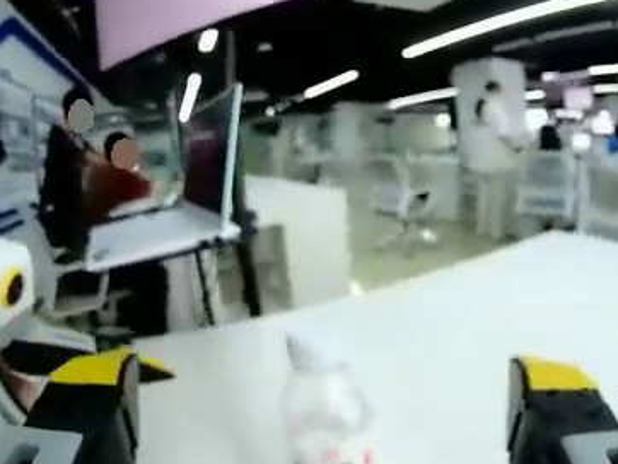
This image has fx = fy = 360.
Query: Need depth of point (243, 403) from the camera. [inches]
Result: 15.2 inches
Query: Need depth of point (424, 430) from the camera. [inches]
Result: 12.3 inches
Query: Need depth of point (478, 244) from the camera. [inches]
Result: 130.1 inches
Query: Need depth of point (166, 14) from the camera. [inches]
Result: 22.8 inches
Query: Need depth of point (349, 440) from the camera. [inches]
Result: 7.5 inches
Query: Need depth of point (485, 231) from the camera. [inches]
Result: 131.3 inches
